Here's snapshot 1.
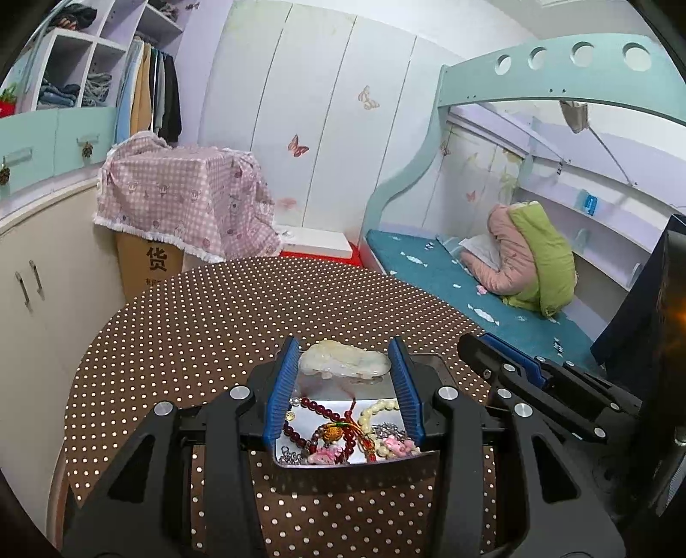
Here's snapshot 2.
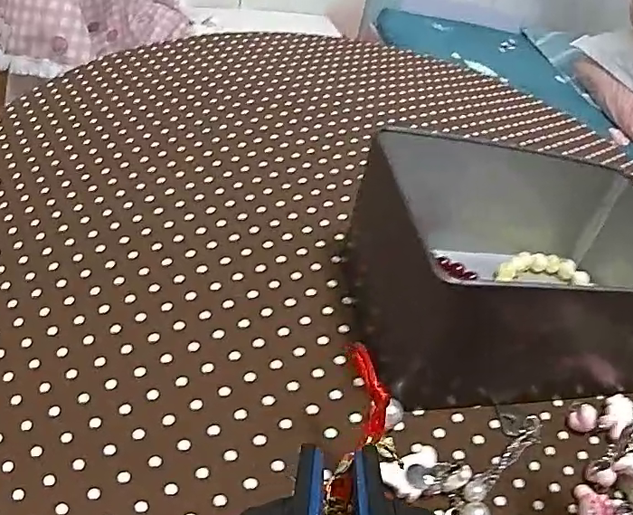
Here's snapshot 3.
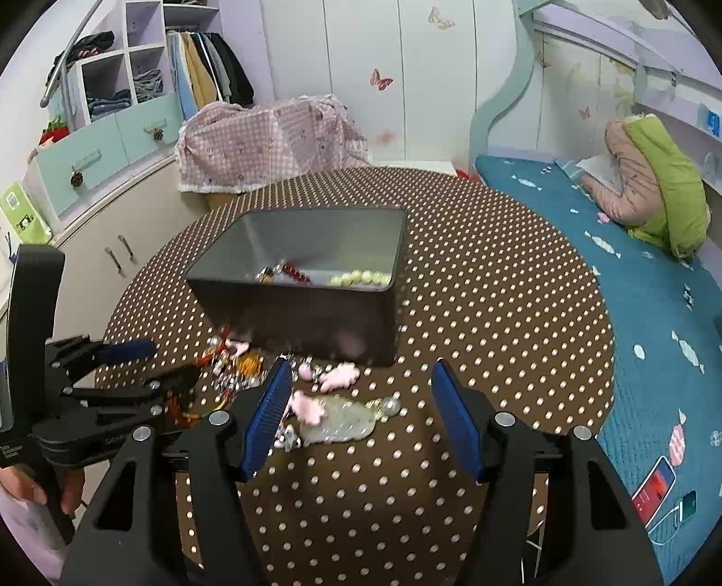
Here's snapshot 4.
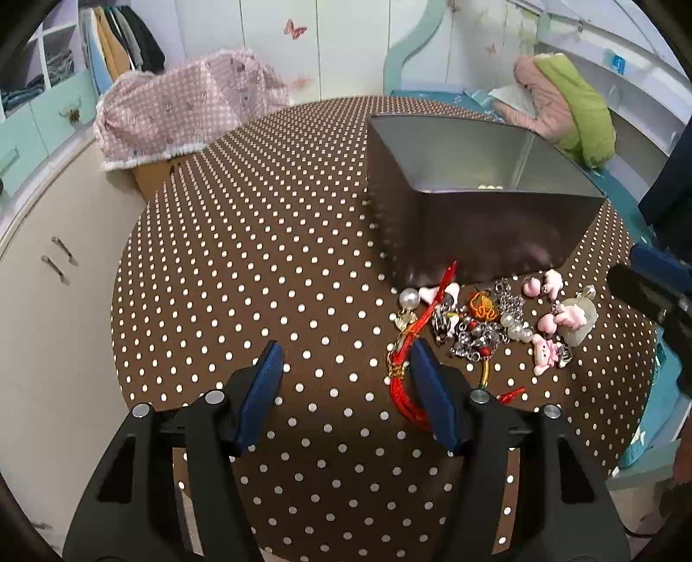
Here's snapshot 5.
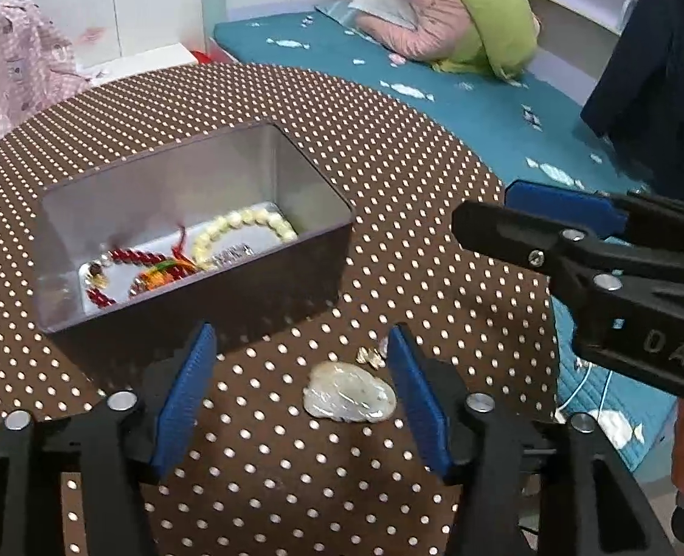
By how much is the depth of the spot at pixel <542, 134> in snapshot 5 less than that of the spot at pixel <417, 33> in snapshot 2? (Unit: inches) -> 19.1 in
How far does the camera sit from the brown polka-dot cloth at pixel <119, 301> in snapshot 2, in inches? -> 8.6 in
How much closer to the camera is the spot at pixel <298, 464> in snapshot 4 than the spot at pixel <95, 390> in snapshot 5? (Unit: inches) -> 2.5 in
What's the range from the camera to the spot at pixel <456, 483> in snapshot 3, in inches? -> 4.6 in
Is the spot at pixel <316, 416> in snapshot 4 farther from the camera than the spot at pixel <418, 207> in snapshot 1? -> no
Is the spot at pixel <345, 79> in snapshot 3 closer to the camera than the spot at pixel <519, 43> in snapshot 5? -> no
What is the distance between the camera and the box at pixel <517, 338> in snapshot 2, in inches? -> 7.2 in
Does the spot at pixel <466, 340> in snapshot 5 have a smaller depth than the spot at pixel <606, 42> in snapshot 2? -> yes
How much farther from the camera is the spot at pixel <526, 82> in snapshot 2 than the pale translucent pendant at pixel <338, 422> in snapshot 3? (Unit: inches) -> 48.2 in
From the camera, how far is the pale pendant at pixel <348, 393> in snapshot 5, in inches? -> 6.7 in
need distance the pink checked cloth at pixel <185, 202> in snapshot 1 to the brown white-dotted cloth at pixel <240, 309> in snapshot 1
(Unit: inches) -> 25.9 in
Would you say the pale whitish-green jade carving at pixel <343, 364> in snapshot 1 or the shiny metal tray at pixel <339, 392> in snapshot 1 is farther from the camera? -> the shiny metal tray
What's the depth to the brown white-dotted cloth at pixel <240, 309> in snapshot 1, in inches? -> 12.5 in
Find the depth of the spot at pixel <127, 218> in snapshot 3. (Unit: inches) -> 26.9 in
